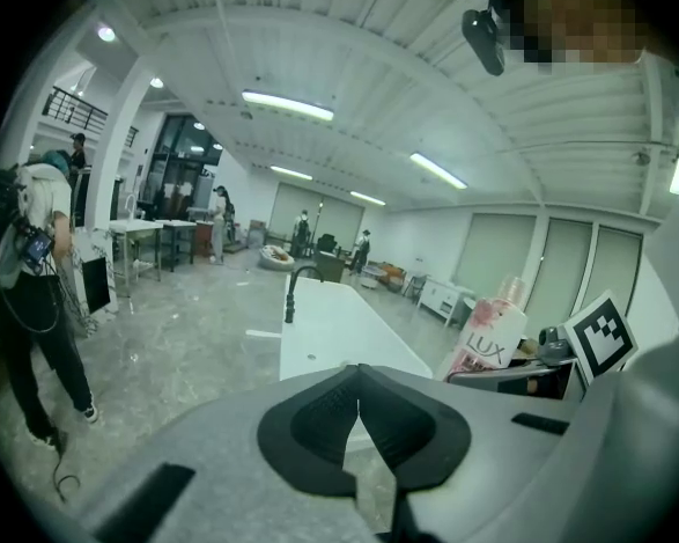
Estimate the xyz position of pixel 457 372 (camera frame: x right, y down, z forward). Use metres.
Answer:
(0.133, 0.114, 0.156)

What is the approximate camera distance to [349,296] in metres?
1.68

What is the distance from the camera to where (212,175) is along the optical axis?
5.31m

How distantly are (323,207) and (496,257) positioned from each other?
521.6 cm

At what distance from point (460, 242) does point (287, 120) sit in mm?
4464

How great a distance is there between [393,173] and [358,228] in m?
2.62

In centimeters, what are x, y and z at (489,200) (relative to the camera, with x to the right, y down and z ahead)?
(323.5, -158.4, 291.9)

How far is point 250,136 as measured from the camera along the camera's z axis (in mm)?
3369

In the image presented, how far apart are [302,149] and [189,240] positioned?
126.30 inches

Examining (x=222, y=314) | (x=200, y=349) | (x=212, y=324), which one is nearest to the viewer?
(x=200, y=349)

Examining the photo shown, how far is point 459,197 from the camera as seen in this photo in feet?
11.43

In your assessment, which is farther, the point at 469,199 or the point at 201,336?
the point at 469,199

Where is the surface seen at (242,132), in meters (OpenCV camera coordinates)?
(-2.278, -3.229, 3.205)

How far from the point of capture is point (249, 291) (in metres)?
2.52

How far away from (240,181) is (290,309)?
6.53 metres

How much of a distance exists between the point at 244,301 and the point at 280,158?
4.36 meters

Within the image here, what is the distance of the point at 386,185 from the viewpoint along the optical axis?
179.91 inches

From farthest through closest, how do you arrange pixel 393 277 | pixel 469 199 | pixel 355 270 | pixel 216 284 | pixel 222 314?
pixel 355 270, pixel 393 277, pixel 469 199, pixel 216 284, pixel 222 314

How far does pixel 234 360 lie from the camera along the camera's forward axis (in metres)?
1.19

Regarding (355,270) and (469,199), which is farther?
(355,270)

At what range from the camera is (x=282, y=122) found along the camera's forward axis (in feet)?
8.66

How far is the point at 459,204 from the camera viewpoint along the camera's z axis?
3664 millimetres
